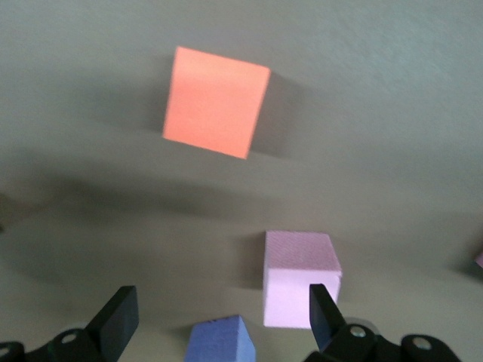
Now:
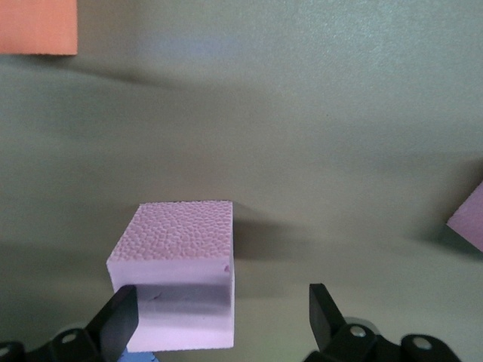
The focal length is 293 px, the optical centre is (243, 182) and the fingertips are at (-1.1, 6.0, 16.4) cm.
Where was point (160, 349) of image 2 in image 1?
[285, 325]
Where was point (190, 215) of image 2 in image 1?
[305, 242]
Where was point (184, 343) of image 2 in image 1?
[301, 323]
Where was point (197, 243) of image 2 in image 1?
[317, 260]
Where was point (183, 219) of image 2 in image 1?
[301, 244]
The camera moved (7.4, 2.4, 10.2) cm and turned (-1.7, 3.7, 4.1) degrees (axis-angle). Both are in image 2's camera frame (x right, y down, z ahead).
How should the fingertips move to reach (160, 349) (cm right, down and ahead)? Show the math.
In image 1: (285, 325)
Lens distortion: small
With the camera's turn undone = (285, 325) rotated by (1.7, -3.7, -4.1) degrees = (275, 311)
Disparity in x = 275 - 160 = 115 px
Pixels from centre = 275 - 243 = 32 px
Depth = (focal length * move right - pixels from centre * move ahead) / disparity = (293 * 7.4 - 32 * 10.2) / 115 = (2168.2 - 326.4) / 115 = 1841.8 / 115 = 16.0 cm
Right of the camera ≈ -4.6 cm
Down from the camera ≈ 9.3 cm
Offset = (right, down, depth) - fingertips = (-4.6, 9.3, 16.0) - (-1.1, 6.0, 16.4) = (-3.5, 3.3, -0.4) cm
Is that point where the fingertips would close? no
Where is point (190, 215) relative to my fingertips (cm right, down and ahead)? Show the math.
In image 1: (305, 242)
Lens distortion: small
With the camera's turn undone = (305, 242) rotated by (1.7, -3.7, -4.1) degrees = (289, 229)
Disparity in x = 289 - 190 = 99 px
Pixels from centre = 289 - 243 = 46 px
Depth = (focal length * move right - pixels from centre * move ahead) / disparity = (293 * 7.4 - 46 * 10.2) / 99 = (2168.2 - 469.2) / 99 = 1699 / 99 = 17.2 cm
Right of the camera = (x - centre x) * depth / focal length = (190 - 243) * 17.2 / 293 = -3.1 cm
Down from the camera = (y - centre y) * depth / focal length = (215 - 182) * 17.2 / 293 = 1.9 cm
Offset = (right, down, depth) - fingertips = (-3.1, 1.9, 17.2) - (-1.1, 6.0, 16.4) = (-2.0, -4.1, 0.8) cm
Is that point where the fingertips would close? no
